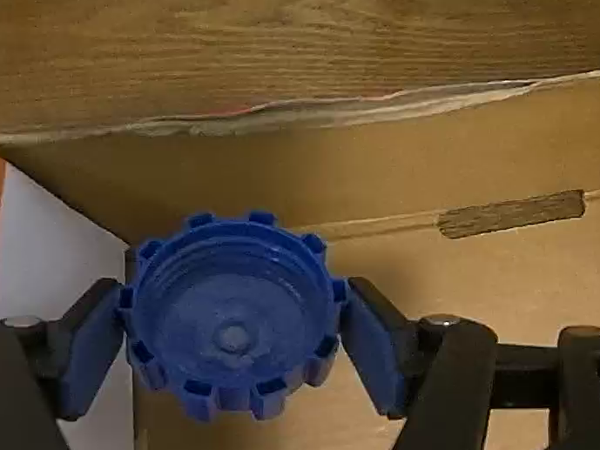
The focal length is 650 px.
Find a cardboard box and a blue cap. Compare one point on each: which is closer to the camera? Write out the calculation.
Cardboard box: pixel (534, 210), depth ≈ 21.4 cm
Blue cap: pixel (229, 307), depth ≈ 14.6 cm
Depths: 14.6 < 21.4
Answer: blue cap
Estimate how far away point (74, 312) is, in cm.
12.4
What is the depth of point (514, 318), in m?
0.193
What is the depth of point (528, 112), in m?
0.178
